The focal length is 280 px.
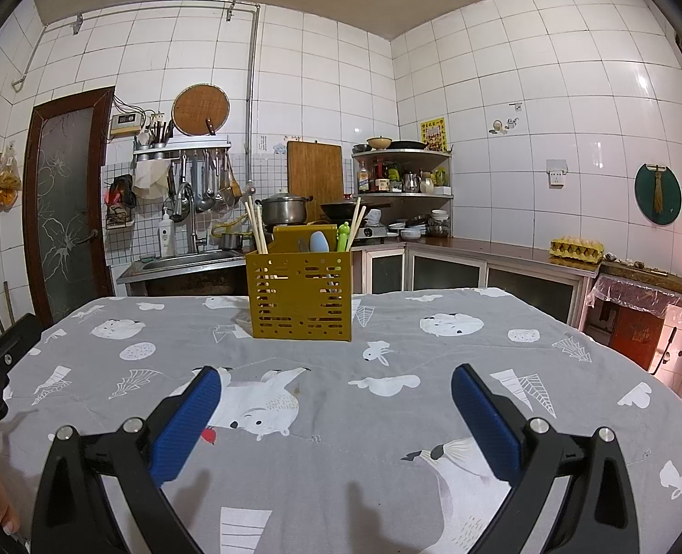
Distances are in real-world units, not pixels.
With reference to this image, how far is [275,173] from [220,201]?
1.417ft

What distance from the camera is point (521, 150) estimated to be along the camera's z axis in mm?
1421

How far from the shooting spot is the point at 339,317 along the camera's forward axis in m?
0.40

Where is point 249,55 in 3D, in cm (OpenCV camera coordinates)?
(-62.3, -155.6, 143.8)

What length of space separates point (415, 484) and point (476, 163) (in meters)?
2.06

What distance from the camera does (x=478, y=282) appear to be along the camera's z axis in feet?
4.24

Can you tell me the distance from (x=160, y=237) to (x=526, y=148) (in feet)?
7.52

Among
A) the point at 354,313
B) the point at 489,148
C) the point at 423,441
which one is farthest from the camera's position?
the point at 489,148

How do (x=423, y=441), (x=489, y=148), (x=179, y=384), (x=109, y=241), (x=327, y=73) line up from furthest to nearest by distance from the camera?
(x=327, y=73) → (x=489, y=148) → (x=109, y=241) → (x=179, y=384) → (x=423, y=441)

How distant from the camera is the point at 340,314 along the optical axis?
40.4 cm

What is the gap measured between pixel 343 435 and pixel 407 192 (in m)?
1.91

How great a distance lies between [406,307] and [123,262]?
5.268 ft

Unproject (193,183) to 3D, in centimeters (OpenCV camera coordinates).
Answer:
(-84.7, -54.9, 141.2)

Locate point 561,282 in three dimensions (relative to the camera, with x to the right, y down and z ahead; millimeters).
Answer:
(920, 14, 913)

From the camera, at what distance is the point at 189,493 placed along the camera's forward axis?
0.451ft

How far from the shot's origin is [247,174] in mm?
1627

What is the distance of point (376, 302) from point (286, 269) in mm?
228

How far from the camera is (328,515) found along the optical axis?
0.447 feet

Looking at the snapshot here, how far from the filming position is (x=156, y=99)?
1190 millimetres

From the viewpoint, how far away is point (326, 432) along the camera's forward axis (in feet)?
0.72

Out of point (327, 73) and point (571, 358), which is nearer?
point (571, 358)

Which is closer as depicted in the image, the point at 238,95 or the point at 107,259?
the point at 107,259

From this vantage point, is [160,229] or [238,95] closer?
[160,229]
